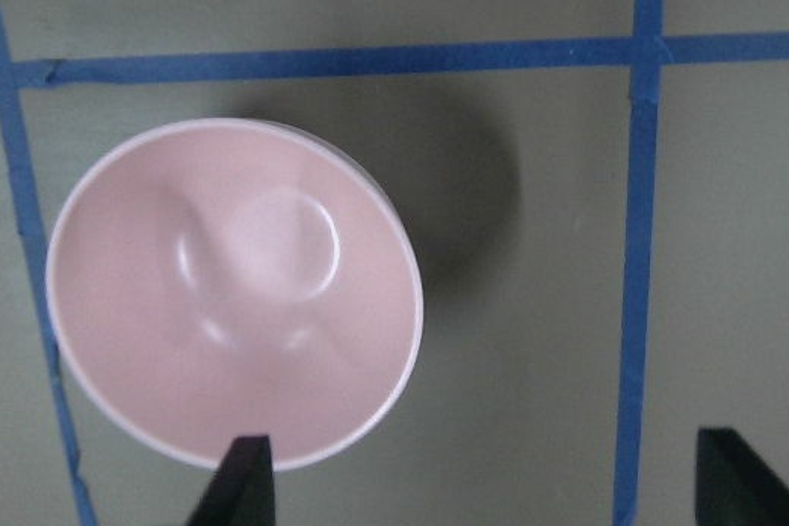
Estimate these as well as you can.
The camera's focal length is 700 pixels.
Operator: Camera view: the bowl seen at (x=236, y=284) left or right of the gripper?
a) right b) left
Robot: b
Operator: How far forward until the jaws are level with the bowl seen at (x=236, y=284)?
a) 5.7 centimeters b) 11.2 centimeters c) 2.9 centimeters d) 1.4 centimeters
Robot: b
